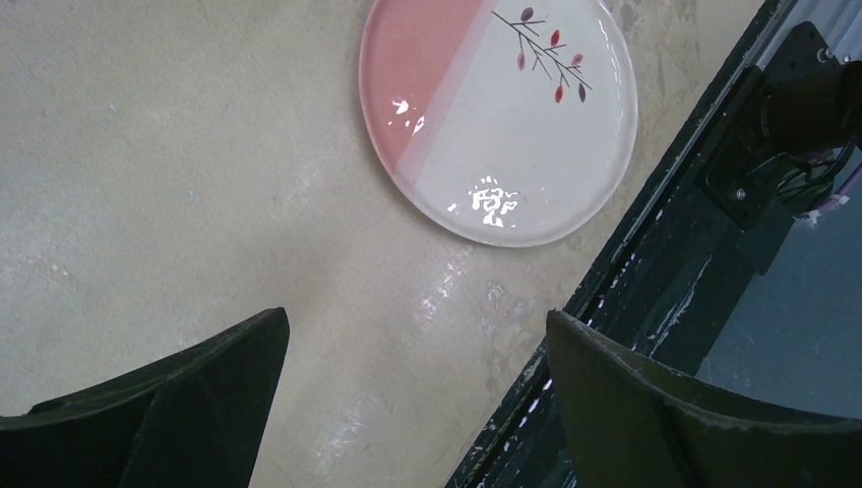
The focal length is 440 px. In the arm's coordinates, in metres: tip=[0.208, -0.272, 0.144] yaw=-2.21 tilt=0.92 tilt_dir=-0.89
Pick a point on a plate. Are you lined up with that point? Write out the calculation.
Plate: pixel (498, 92)
Where the gripper would land if it went straight down: (357, 292)
Gap right in the picture ~ 0.092 m
Gap up in the picture ~ 0.136 m
Picture right, in the arm's axes = (cos(yaw), sin(yaw)) = (cos(-2.21), sin(-2.21)) = (-0.597, -0.803)
Picture up, in the arm's axes = (-sin(yaw), cos(yaw)) = (0.803, -0.597)
Move = gap right * picture right + gap up * picture up = 0.092 * (-0.597, -0.803) + 0.136 * (0.803, -0.597) = (0.054, -0.155) m
New position = tip + move = (0.208, -0.272) + (0.054, -0.155) = (0.262, -0.427) m
Length of the move = sqrt(0.054**2 + (-0.155)**2) = 0.164 m
Lined up (within 0.02 m)? 0.164 >= 0.02, so no
